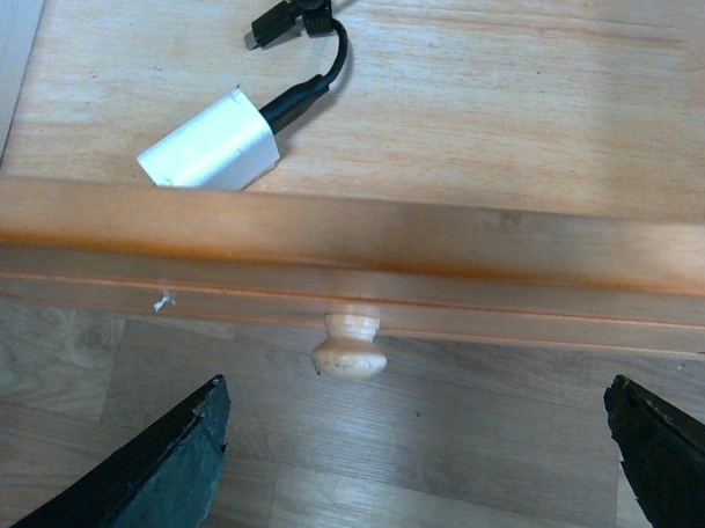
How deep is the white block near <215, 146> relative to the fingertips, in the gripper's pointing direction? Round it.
0.09 meters

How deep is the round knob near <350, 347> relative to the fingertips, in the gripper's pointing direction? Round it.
0.04 meters

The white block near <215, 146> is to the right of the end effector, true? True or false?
false

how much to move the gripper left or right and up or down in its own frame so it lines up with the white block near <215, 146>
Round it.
0.06 meters to the left, 0.03 meters up

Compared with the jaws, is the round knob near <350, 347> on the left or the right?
left

